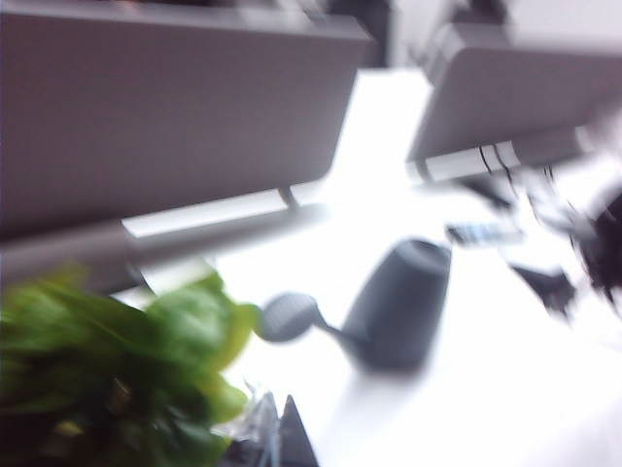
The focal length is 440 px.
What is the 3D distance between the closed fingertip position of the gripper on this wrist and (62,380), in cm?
17.8

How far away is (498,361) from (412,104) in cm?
109.7

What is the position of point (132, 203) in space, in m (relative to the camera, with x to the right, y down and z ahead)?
(-0.284, -0.047, 0.674)

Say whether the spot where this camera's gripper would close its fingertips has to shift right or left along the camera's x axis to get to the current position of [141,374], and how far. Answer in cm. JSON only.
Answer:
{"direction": "left", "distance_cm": 9.2}

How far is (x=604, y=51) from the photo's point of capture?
1.144 metres

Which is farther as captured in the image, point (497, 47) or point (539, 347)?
point (497, 47)

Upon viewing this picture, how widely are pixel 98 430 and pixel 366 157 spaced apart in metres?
0.956

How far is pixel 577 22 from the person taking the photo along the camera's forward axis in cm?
163.5

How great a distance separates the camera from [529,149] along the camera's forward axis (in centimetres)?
130.4

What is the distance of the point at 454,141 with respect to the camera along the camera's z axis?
107.4cm

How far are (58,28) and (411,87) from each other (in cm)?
141.8

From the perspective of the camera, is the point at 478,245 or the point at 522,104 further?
the point at 522,104

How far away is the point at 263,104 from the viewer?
693mm

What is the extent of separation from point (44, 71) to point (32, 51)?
24 millimetres

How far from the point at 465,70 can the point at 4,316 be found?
0.910 m

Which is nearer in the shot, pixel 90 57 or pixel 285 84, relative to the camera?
pixel 90 57

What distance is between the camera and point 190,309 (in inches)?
11.06

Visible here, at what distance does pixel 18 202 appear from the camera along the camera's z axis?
0.569m

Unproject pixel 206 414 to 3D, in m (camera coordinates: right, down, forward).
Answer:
(-0.067, 0.107, 0.263)

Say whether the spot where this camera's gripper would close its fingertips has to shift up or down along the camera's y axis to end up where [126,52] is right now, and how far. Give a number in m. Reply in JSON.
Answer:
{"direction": "up", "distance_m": 0.255}

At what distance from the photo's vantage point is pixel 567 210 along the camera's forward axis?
41.31 inches

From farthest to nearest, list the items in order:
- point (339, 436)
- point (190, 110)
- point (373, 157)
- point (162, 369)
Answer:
point (373, 157), point (190, 110), point (339, 436), point (162, 369)

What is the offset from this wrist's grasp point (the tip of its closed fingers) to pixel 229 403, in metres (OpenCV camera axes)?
(-0.046, 0.066, 0.178)

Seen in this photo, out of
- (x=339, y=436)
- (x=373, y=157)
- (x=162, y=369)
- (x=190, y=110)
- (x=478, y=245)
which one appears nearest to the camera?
(x=162, y=369)

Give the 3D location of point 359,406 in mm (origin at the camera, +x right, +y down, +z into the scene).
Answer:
(47, 204, 527)

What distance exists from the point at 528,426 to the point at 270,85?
1.918 ft

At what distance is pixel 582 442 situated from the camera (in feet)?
1.764
